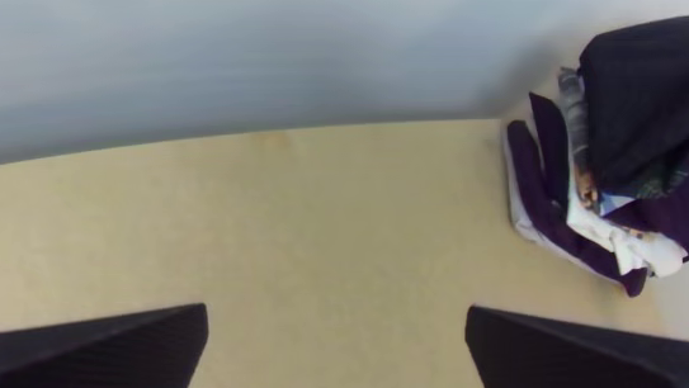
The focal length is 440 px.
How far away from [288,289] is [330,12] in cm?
31.1

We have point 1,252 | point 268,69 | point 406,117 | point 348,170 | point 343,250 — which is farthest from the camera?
point 406,117

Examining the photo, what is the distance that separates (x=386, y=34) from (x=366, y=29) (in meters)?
0.037

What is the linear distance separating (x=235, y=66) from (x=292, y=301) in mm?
293

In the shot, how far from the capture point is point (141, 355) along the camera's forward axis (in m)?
0.072

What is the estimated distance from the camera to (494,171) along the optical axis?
0.548m

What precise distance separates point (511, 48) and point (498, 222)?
0.341 m

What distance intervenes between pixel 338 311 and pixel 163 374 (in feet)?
0.967

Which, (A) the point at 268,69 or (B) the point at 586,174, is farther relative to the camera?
(A) the point at 268,69

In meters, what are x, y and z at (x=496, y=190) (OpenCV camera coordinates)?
(0.194, -0.005, 0.534)

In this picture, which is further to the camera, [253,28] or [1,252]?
[253,28]

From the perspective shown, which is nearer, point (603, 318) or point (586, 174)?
point (586, 174)

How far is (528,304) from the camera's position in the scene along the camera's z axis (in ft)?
1.548

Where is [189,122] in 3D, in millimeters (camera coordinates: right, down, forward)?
(-207, -97, 556)

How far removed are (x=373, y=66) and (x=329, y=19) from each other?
137mm

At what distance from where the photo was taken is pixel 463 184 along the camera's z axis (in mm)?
509

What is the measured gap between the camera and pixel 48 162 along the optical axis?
0.304 metres

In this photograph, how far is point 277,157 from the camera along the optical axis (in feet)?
1.341

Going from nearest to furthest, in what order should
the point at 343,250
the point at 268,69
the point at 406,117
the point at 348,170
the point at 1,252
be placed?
the point at 1,252
the point at 343,250
the point at 348,170
the point at 268,69
the point at 406,117

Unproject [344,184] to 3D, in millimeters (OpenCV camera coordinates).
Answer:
(0, -9, 430)

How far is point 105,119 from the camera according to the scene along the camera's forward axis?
47.6 cm

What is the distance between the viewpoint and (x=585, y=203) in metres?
0.436

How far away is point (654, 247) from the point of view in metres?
0.480
